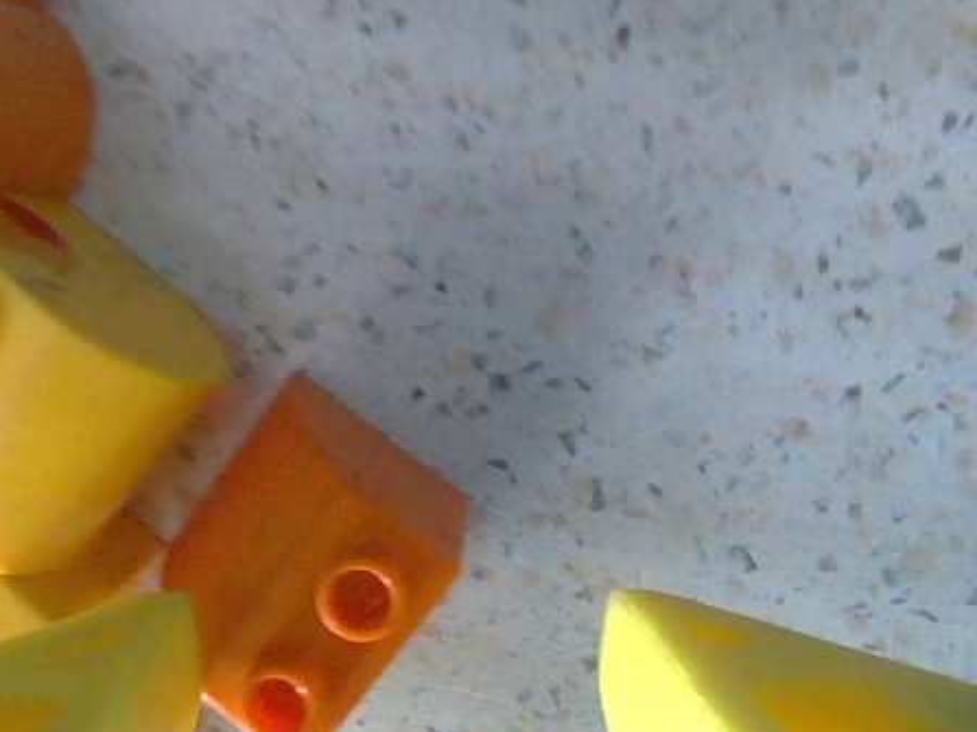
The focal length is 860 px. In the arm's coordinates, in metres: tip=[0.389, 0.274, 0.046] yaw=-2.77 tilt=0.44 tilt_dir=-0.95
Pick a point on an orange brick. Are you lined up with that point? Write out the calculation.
Orange brick: at (318, 553)
Going straight down, the gripper lands at: (398, 634)
Error right in the image ≈ -0.009 m
Error up in the image ≈ 0.008 m
Image right, in the arm's axes = (cos(yaw), sin(yaw)) = (cos(-2.77), sin(-2.77)) = (-0.932, -0.363)
Image up, in the arm's axes = (-sin(yaw), cos(yaw)) = (0.363, -0.932)
Move = error right × image right + error up × image up = -0.009 × (-0.932, -0.363) + 0.008 × (0.363, -0.932) = (0.011, -0.004) m
Goal = tip + move = (0.389, 0.274) + (0.011, -0.004) = (0.400, 0.270) m
Distance to move = √(0.011² + (-0.004)²) = 0.012 m
Lined up (within 0.02 m)? 0.012 < 0.02, so yes
